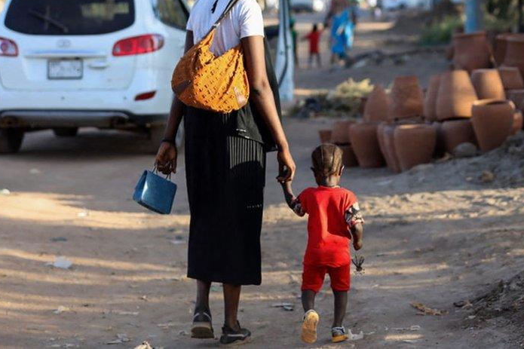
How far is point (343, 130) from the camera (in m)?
11.312
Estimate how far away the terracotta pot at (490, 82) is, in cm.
1091.4
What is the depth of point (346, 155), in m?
11.289
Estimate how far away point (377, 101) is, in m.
11.516
